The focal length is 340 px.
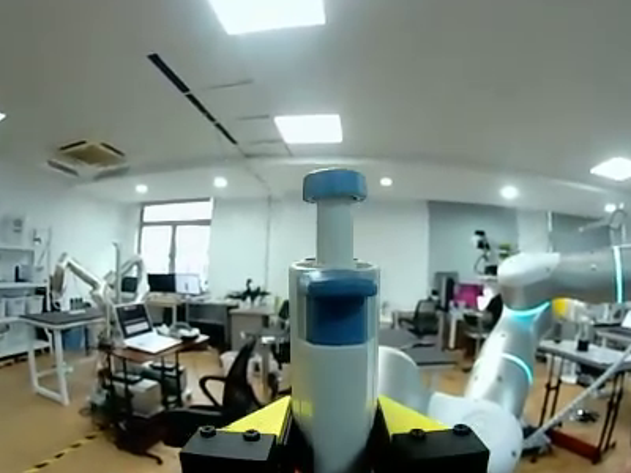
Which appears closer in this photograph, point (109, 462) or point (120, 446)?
point (109, 462)

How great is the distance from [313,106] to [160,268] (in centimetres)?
443.0

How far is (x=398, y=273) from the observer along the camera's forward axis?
5.231 metres

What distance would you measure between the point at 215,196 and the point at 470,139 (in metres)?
4.174

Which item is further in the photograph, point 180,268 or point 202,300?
point 180,268

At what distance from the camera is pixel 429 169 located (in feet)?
12.888

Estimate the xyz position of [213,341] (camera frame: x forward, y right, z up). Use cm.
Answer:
(486.4, -160.0, -159.8)

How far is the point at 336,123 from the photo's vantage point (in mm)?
3003

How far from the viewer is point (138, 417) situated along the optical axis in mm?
1997

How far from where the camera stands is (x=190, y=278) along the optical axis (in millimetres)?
5458

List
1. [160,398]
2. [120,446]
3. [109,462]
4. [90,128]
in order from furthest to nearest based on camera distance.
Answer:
[90,128], [160,398], [120,446], [109,462]

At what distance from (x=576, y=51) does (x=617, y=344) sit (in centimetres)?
310.2

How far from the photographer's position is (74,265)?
6.975ft

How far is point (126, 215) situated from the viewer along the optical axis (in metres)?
5.930

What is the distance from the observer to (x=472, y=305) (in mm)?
4839

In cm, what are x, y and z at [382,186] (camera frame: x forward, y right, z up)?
(485.9, 98.1, 74.5)

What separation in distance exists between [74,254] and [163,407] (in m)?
3.543
